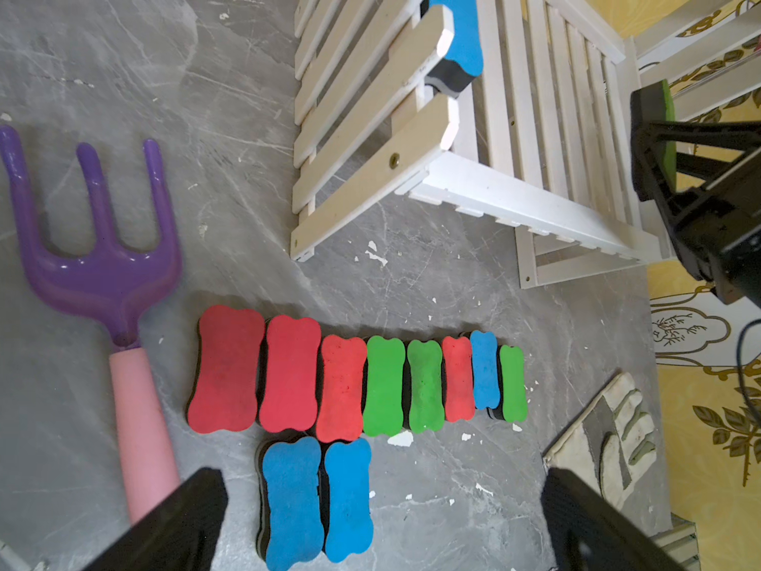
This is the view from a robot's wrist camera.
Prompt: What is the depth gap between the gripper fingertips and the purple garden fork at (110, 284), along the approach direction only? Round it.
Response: 0.11 m

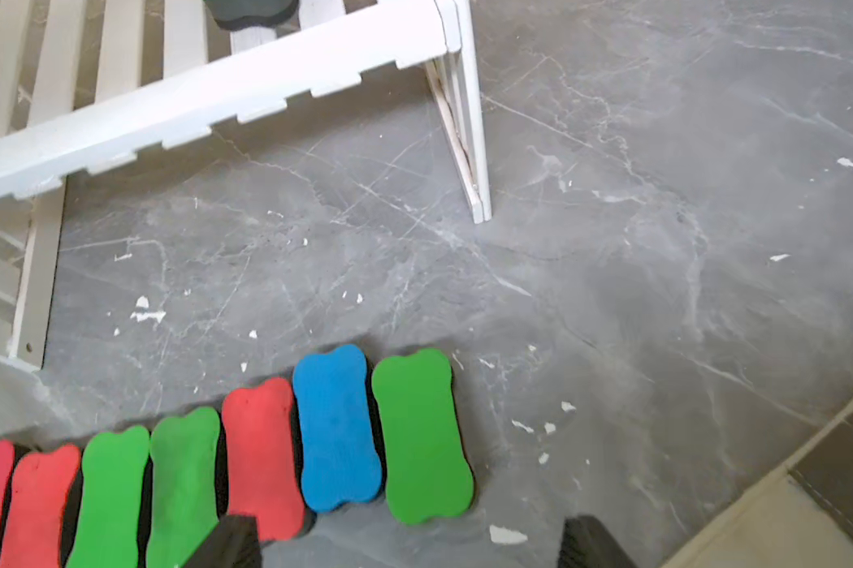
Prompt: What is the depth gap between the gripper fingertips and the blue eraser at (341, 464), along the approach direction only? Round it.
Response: 0.12 m

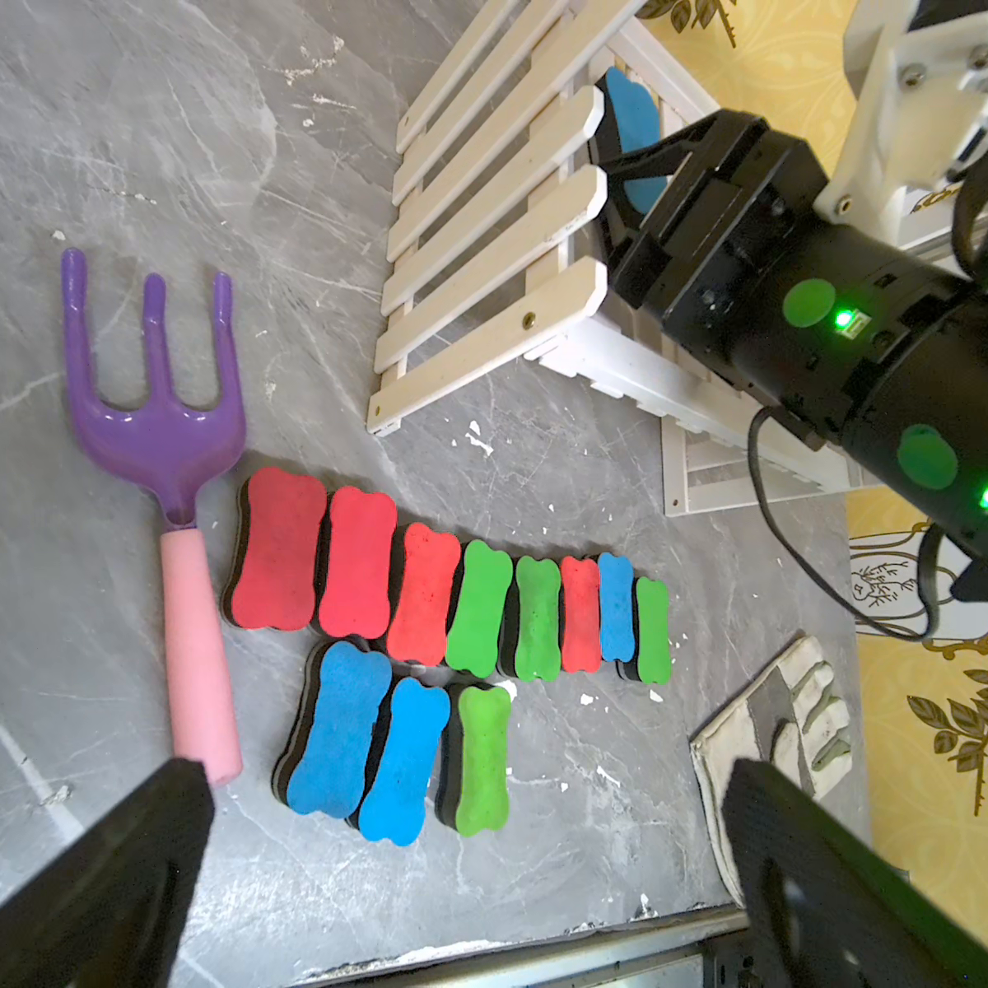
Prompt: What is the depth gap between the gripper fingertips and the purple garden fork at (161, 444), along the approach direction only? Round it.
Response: 0.17 m

